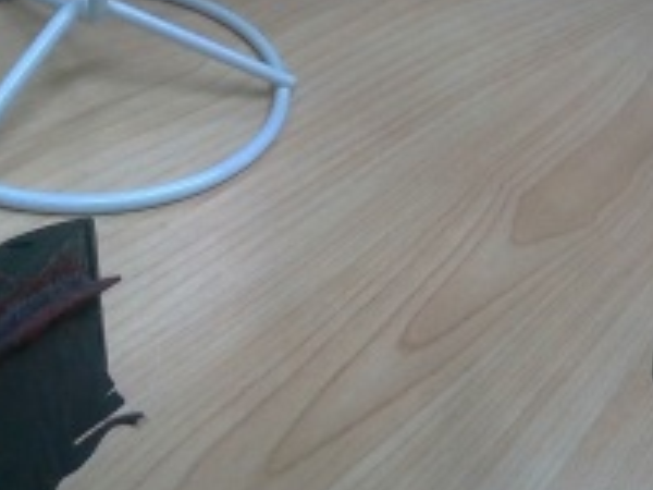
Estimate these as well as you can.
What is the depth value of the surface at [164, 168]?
~21.5 cm.
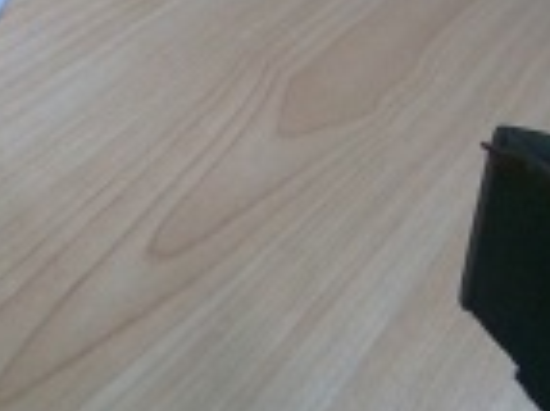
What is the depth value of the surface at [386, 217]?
~21.7 cm.
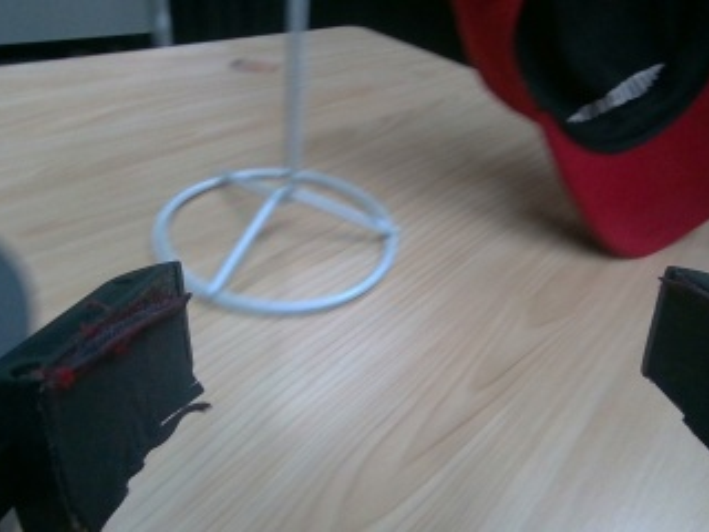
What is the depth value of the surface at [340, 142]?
~39.4 cm.
